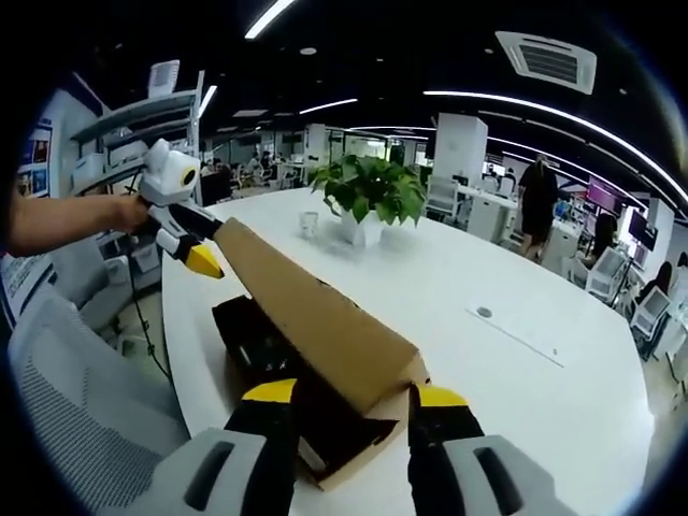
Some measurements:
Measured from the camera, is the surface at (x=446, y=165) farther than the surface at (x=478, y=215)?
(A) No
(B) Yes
B
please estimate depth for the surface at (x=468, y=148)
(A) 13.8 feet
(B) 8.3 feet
A
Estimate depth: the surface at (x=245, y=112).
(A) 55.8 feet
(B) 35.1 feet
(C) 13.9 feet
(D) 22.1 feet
C
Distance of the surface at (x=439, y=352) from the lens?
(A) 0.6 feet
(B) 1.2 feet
B
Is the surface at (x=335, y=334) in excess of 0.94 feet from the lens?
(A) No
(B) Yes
A
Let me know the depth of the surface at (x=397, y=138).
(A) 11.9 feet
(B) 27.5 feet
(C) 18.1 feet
C
